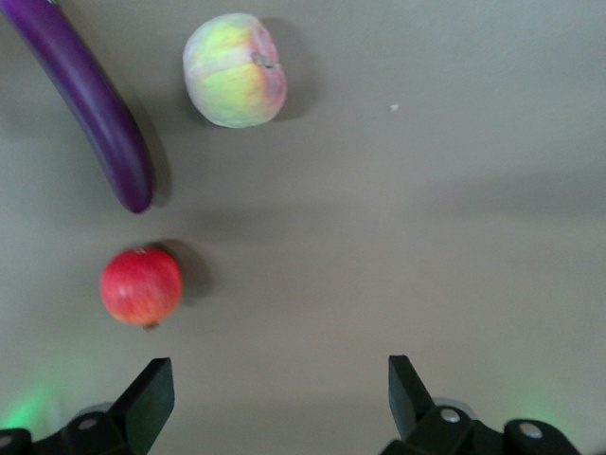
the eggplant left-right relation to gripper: left
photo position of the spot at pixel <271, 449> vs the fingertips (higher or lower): lower
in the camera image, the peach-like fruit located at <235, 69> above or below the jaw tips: above
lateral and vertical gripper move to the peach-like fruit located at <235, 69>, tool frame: left 34 mm / up 155 mm
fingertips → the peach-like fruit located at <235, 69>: 185 mm
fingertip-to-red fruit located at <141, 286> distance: 229 mm
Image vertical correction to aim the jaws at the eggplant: up
